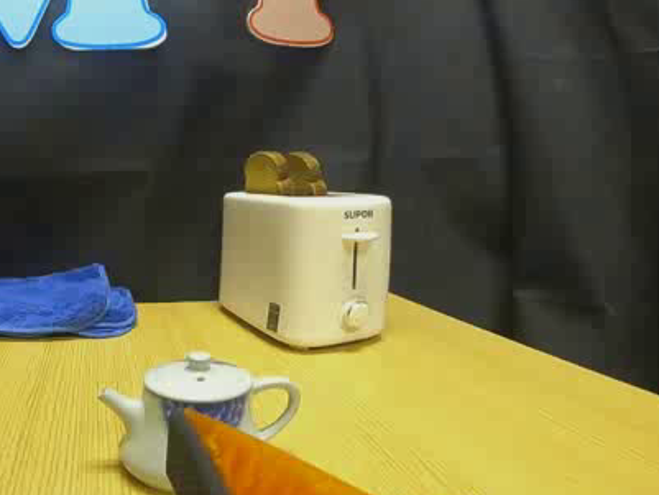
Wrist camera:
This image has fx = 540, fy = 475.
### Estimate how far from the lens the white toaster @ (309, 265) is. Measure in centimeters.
51.2 cm

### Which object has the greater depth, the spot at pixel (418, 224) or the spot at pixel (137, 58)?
the spot at pixel (418, 224)

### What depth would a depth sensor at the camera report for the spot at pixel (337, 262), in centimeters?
51.7 cm

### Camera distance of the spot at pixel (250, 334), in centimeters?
57.9 cm

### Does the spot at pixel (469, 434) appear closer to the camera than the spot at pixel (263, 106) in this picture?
yes

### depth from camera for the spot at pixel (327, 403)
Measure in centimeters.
40.9 cm

